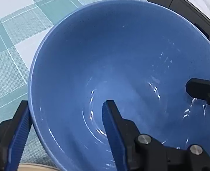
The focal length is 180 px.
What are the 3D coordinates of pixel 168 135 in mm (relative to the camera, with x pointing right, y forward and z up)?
(69, 180, -53)

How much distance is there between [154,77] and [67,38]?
108mm

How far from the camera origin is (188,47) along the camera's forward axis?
0.569 feet

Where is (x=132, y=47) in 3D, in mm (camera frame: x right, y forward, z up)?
(31, 197, 42)

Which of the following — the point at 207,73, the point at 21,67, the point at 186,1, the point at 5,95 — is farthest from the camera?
the point at 186,1

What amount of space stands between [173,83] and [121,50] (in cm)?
7.0

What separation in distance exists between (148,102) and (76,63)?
0.307 feet

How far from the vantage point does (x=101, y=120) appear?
0.188 meters

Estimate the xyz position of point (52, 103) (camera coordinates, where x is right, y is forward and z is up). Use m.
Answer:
(-0.041, 0.141, -0.015)

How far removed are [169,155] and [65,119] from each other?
3.80 inches

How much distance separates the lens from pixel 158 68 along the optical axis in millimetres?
200

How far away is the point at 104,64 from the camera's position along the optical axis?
7.83 inches

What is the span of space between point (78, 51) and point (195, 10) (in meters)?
0.559

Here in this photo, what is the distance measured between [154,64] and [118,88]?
49 millimetres

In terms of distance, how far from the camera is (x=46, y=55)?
5.34 inches

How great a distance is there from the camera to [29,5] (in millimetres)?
298

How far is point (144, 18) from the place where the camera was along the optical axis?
0.178 metres

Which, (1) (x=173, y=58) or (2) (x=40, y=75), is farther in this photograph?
(1) (x=173, y=58)

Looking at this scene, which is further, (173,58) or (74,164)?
(173,58)

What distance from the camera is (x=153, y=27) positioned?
0.182m

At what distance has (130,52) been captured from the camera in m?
0.200

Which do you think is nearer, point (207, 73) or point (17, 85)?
point (207, 73)

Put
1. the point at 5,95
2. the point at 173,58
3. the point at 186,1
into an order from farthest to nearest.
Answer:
the point at 186,1, the point at 5,95, the point at 173,58
